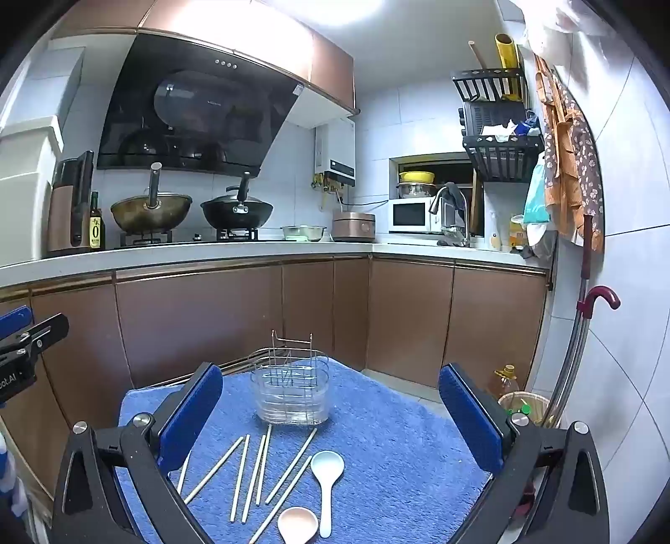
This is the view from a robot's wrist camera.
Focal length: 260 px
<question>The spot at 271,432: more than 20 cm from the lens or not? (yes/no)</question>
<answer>yes</answer>
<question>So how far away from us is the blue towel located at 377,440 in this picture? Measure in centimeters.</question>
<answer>40.6 cm</answer>
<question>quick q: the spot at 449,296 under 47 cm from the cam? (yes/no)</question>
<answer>no</answer>
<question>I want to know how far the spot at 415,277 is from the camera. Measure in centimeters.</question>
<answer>120.8 cm</answer>
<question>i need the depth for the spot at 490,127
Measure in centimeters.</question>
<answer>87.3 cm</answer>
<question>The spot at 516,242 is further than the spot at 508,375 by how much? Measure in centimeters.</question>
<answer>38.3 cm</answer>
